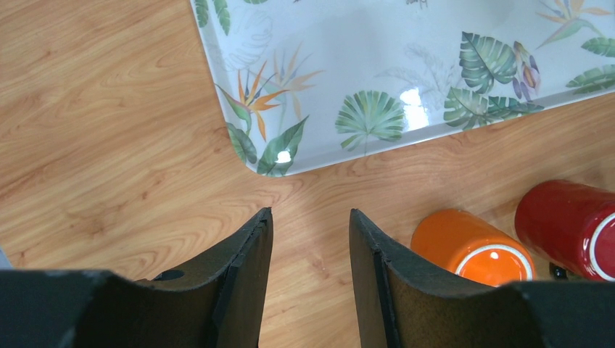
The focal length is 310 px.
Q1. Is nudging the orange mug at (457, 242) to the left in the camera frame the way to close the gap between it and the gripper?
A1. Yes

Q2. In the camera image, which side of the orange mug at (457, 242), right or left, is the one nearer the gripper?
A2. Left

